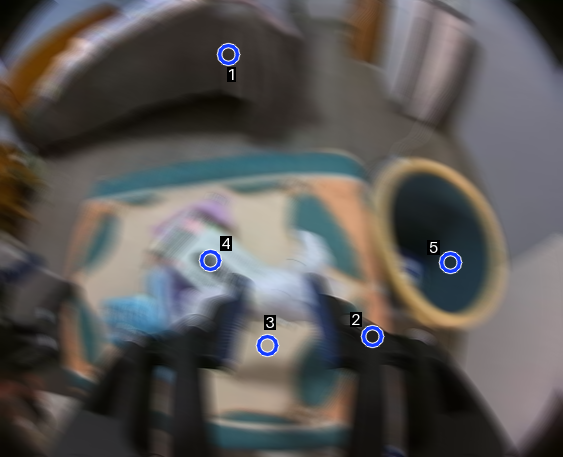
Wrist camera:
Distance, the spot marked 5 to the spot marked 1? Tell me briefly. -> 77.5 cm or so.
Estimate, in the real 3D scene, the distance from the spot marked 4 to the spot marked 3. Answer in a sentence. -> The distance is about 11.4 cm.
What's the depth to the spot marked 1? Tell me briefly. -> Around 46.6 cm.
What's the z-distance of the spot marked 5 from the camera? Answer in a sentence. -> It's roughly 33.6 cm from the lens.
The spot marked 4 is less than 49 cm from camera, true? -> yes
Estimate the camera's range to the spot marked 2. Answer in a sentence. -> I'd say 6.7 cm.
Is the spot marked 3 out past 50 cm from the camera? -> no
